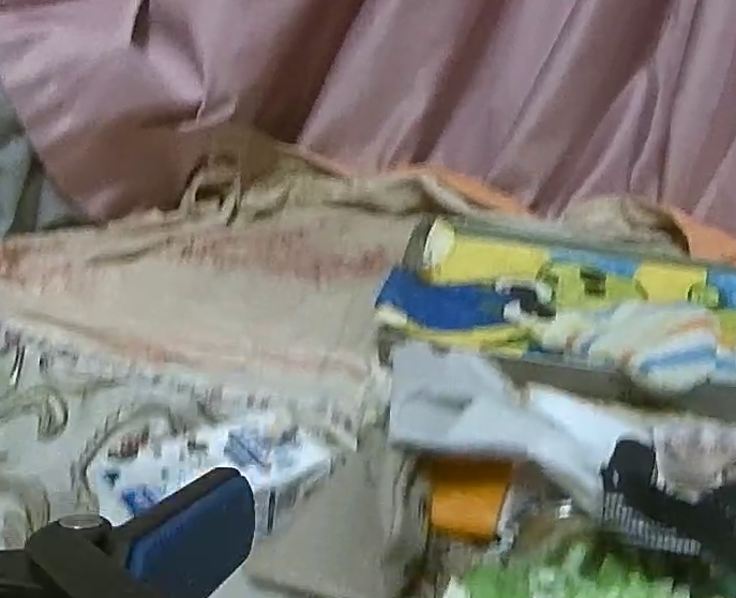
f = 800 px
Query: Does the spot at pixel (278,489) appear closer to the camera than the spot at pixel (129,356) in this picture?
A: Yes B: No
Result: A
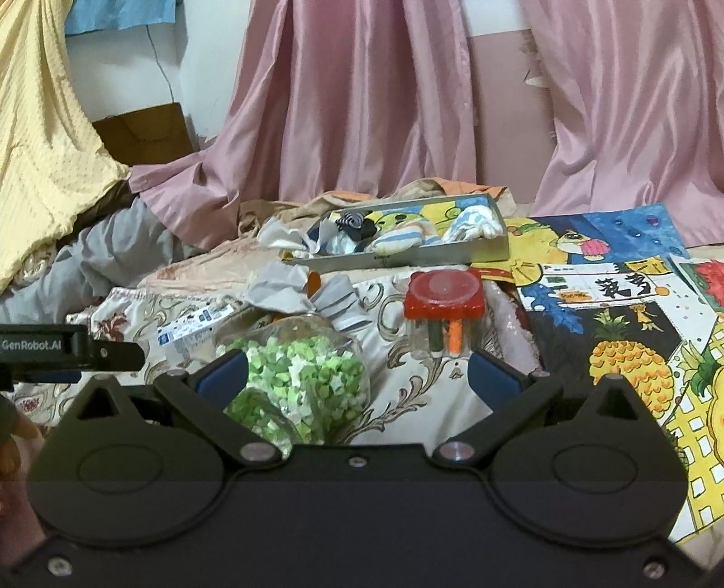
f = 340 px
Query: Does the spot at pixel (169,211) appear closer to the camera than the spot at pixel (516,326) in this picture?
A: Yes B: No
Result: B
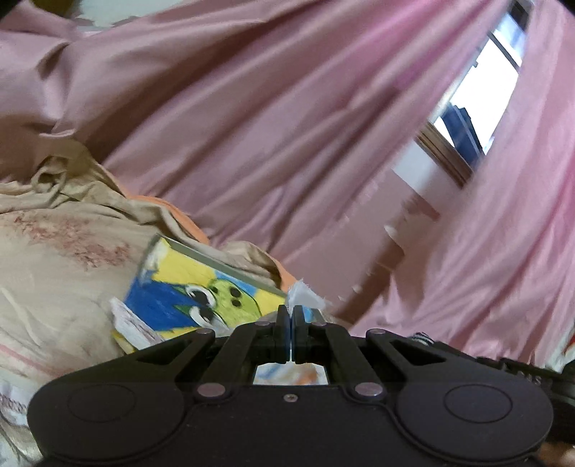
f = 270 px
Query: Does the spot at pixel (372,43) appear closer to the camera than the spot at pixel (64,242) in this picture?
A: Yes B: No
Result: B
